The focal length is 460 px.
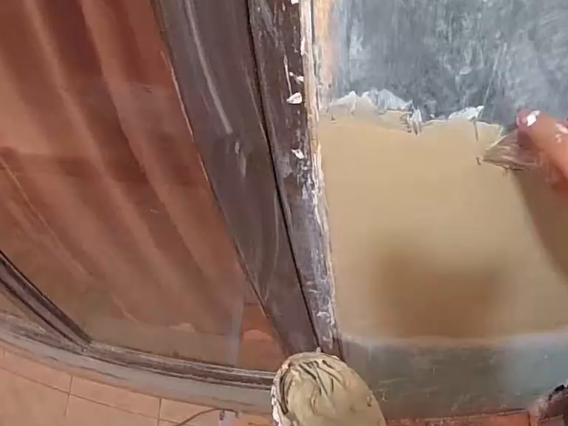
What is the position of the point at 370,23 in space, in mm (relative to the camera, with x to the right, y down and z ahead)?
(53, -123, 275)

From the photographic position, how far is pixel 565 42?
0.830ft

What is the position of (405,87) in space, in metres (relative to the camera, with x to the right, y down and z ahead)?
(0.088, -0.091, 0.314)

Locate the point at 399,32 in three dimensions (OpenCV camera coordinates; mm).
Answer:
(73, -119, 277)

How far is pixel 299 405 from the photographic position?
414mm

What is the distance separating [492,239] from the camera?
0.453m

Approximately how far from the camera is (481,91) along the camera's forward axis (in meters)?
0.303

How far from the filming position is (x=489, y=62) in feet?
0.922

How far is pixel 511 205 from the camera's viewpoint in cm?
40.2

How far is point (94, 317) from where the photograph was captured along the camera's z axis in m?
1.673

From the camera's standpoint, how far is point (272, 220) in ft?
1.628

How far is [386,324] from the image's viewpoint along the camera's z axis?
703 mm
